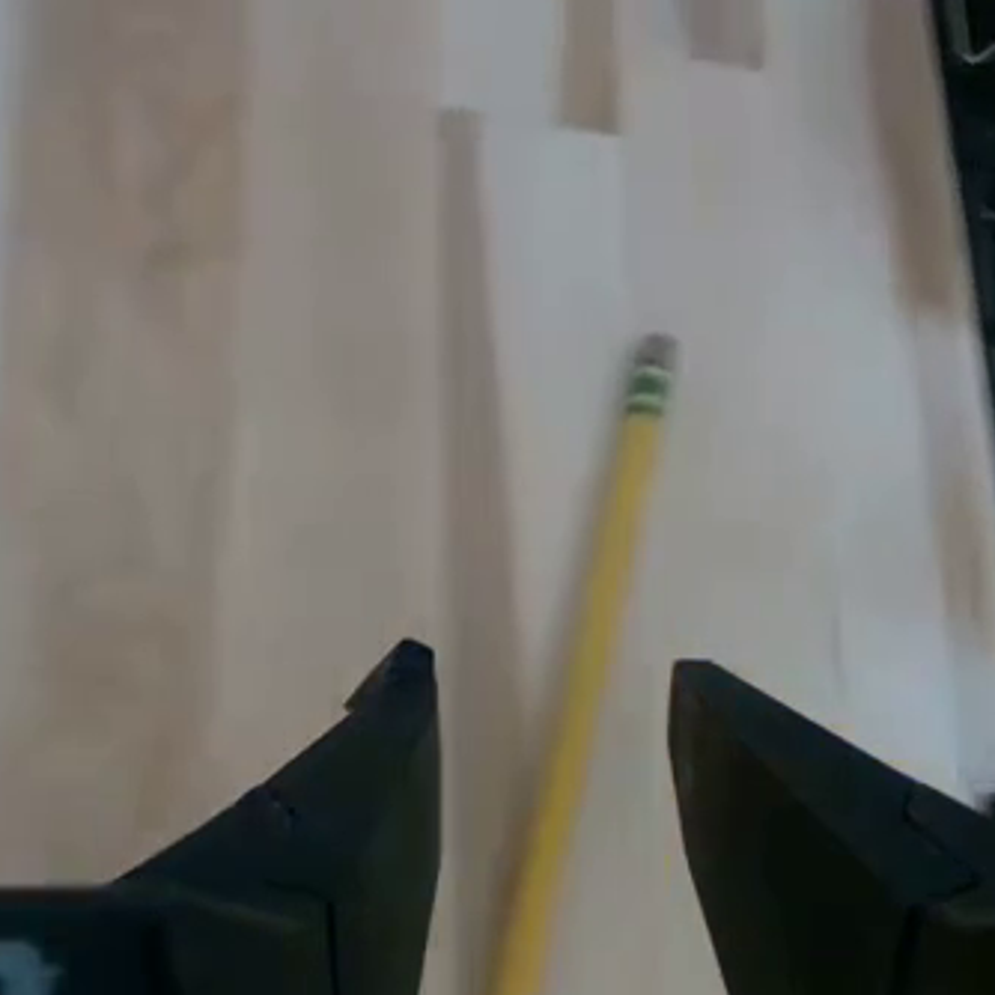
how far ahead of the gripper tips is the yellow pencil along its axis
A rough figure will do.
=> 12 centimetres
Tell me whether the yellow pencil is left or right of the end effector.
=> right
